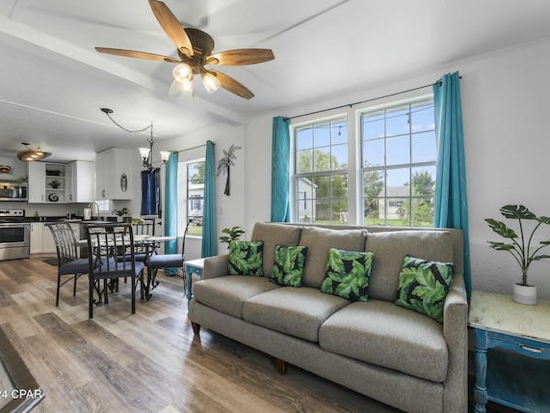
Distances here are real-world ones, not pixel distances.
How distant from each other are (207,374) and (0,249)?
703 cm

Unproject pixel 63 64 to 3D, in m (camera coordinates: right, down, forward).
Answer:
(-1.81, -1.22, 2.46)

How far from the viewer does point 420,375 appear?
1493 mm

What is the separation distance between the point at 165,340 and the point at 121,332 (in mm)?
496

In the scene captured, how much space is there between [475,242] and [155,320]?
3.23 meters

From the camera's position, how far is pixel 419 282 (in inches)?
76.0

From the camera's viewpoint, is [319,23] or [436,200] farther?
[436,200]

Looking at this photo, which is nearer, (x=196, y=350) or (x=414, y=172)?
(x=196, y=350)

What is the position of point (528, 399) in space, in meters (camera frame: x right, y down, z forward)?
(1.41, 1.08, 1.55)

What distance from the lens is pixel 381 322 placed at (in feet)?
5.70

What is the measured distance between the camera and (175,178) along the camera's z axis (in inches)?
207

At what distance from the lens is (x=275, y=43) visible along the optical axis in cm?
237

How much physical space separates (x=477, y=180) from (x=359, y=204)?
1.16m

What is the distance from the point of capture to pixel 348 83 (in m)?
3.10

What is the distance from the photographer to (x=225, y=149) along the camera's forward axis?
14.8 feet

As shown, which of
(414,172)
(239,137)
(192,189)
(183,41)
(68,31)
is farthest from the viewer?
(192,189)

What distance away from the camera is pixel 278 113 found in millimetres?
3931

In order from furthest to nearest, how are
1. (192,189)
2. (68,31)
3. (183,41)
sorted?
1. (192,189)
2. (68,31)
3. (183,41)

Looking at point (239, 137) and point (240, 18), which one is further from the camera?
point (239, 137)

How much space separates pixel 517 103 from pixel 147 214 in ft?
19.1

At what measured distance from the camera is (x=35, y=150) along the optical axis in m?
6.09

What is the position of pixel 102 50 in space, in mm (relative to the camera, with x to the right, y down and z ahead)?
(-1146, -1037, 1908)

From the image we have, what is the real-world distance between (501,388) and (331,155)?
8.75ft
